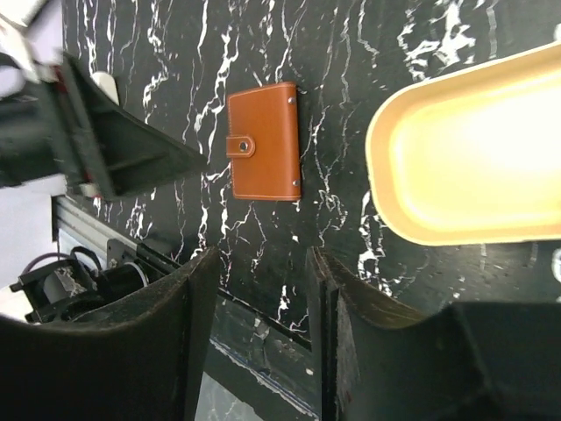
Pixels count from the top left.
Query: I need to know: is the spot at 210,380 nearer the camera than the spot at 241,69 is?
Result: No.
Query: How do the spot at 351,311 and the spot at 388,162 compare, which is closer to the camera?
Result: The spot at 351,311 is in front.
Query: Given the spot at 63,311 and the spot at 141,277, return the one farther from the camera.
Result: My answer is the spot at 141,277.
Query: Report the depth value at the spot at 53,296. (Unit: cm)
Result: About 38.2 cm.
